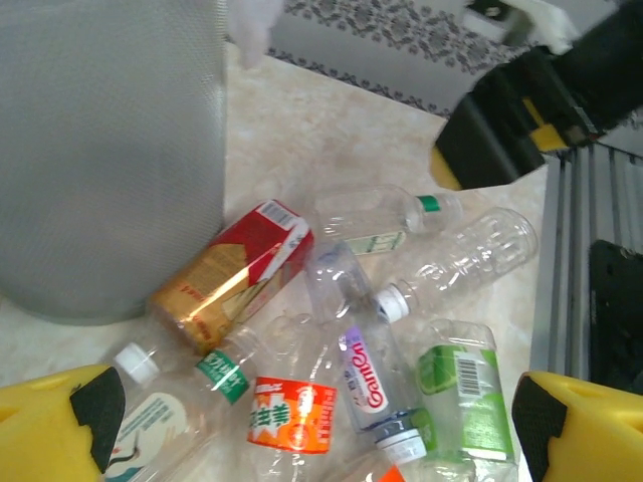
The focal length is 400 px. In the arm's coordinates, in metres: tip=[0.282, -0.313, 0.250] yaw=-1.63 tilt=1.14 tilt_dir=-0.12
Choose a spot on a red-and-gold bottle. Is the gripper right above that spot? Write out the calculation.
Red-and-gold bottle: pixel (236, 271)
Spot straight below the gripper: below the picture
Gap right in the picture ≈ -0.042 m
Gap up in the picture ≈ 0.144 m
Picture right, in the arm's axes = (cos(yaw), sin(yaw)) = (cos(-1.63), sin(-1.63)) = (-0.059, -0.998)
Picture up, in the arm's axes = (-sin(yaw), cos(yaw)) = (0.998, -0.059)
Move = gap right × picture right + gap up × picture up = -0.042 × (-0.059, -0.998) + 0.144 × (0.998, -0.059) = (0.146, 0.033) m
Goal = tip + move = (0.282, -0.313) + (0.146, 0.033) = (0.428, -0.280) m
Distance to move = √(0.146² + 0.033²) = 0.150 m
Lined up (within 0.02 m)? 0.150 ≥ 0.02, so no
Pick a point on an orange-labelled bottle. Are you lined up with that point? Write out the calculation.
Orange-labelled bottle: pixel (291, 414)
Spot straight below the gripper: below the picture
Gap right in the picture ≈ 0.006 m
Gap up in the picture ≈ 0.041 m
Picture right, in the arm's axes = (cos(yaw), sin(yaw)) = (cos(-1.63), sin(-1.63)) = (-0.059, -0.998)
Picture up, in the arm's axes = (-sin(yaw), cos(yaw)) = (0.998, -0.059)
Move = gap right × picture right + gap up × picture up = 0.006 × (-0.059, -0.998) + 0.041 × (0.998, -0.059) = (0.041, -0.008) m
Goal = tip + move = (0.282, -0.313) + (0.041, -0.008) = (0.323, -0.321) m
Distance to move = √(0.041² + (-0.008)²) = 0.042 m
Lined up (within 0.02 m)? 0.042 ≥ 0.02, so no
